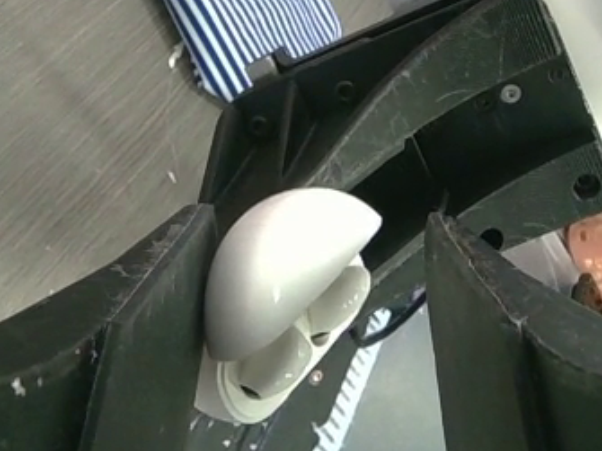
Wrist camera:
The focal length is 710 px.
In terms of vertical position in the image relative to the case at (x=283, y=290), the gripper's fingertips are further up.
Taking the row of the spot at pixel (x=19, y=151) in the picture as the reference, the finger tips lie below it.
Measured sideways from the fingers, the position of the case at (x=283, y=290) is 0.6 cm left.
